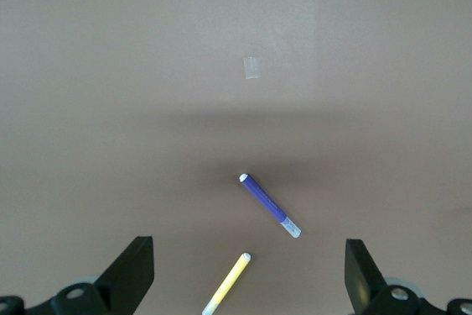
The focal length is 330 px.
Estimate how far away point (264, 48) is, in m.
0.472
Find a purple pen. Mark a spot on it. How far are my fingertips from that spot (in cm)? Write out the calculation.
Where the fingertips would meet: pixel (250, 246), depth ~ 16.4 cm
Purple pen: pixel (245, 178), depth ~ 49.7 cm
Ahead = object depth - fingertip depth = 49.7 - 16.4 = 33.3 cm
Right of the fingertips ~ -2.9 cm
Down from the fingertips ~ 2.2 cm
Straight-line distance = sqrt(ahead**2 + right**2 + down**2) = sqrt(33.3**2 + (-2.9)**2 + 2.2**2) = 33.5 cm
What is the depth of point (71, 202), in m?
0.508
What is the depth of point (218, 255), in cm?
52.8
